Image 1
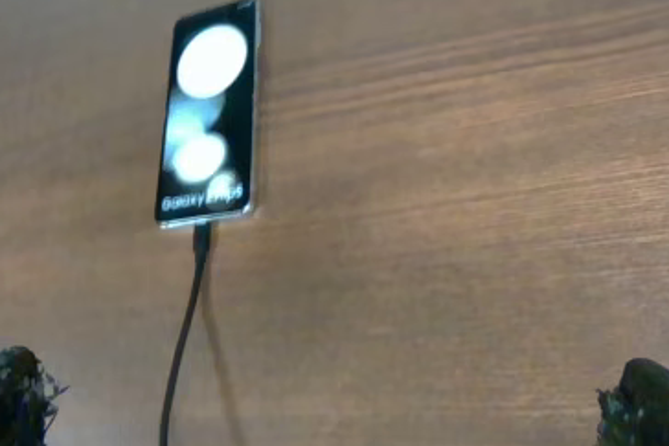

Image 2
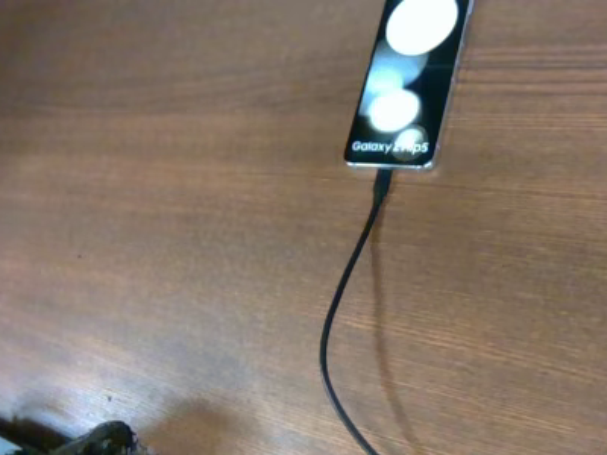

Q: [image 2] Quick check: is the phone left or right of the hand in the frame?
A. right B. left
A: A.
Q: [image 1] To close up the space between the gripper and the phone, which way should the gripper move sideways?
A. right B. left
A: B.
